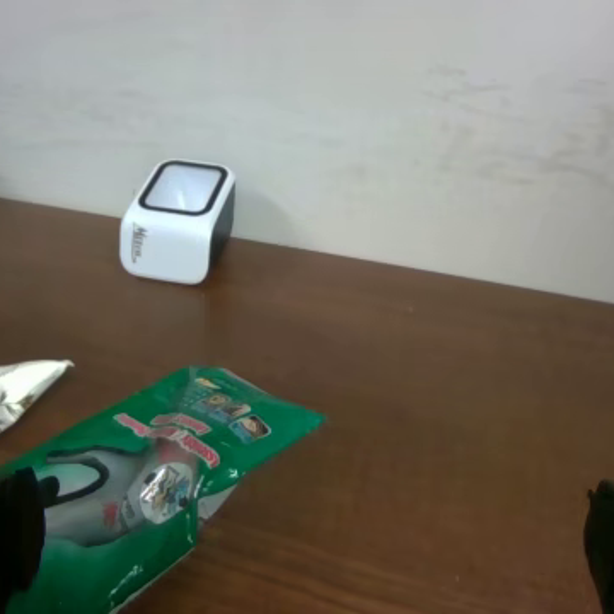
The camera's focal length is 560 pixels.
- Which image half, right or left, should the arm drop a lid in so it shares a side with the green packet seen at (140, 471)?
- left
- If you cut the picture in two and binned the half without the green packet seen at (140, 471), which half, right or left, did you bin?
- right
